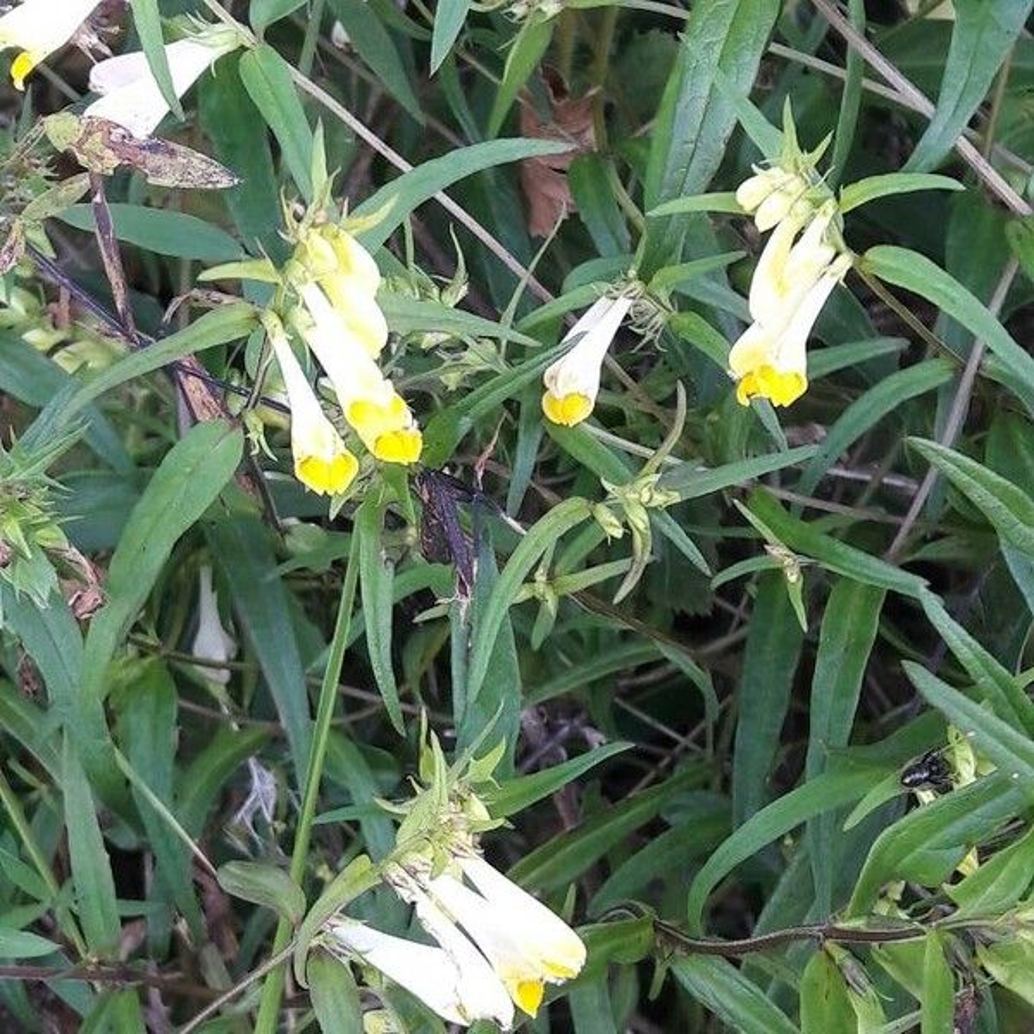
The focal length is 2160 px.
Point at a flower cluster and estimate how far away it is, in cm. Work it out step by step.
Pixel: (462, 919)
Edges: (400, 809), (514, 1015)
Span in the image = √((514 - 400)² + (1015 - 809)²) = 235 px
Actual span ≈ 1.8 cm
Depth = focal length · actual span / span in the image = 2160 · 1.8 / 235 = 16.5 cm
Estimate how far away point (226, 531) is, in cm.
20.1
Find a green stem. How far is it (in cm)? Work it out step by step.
Pixel: (311, 791)
Edges: (266, 1033), (355, 536)
Span in the image = √((355 - 266)² + (1033 - 536)²) = 505 px
Actual span ≈ 4.0 cm
Depth = focal length · actual span / span in the image = 2160 · 4.0 / 505 = 17.1 cm
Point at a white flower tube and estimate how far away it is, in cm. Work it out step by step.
Pixel: (426, 972)
Edges: (328, 928), (512, 1012)
Span in the image = √((512 - 328)² + (1012 - 928)²) = 202 px
Actual span ≈ 1.5 cm
Depth = focal length · actual span / span in the image = 2160 · 1.5 / 202 = 16.0 cm
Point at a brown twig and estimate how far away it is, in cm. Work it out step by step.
Pixel: (953, 417)
Edges: (891, 562), (1015, 262)
Span in the image = √((1015 - 891)² + (562 - 262)²) = 325 px
Actual span ≈ 2.8 cm
Depth = focal length · actual span / span in the image = 2160 · 2.8 / 325 = 18.6 cm
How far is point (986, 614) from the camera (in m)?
0.206
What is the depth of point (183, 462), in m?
0.166
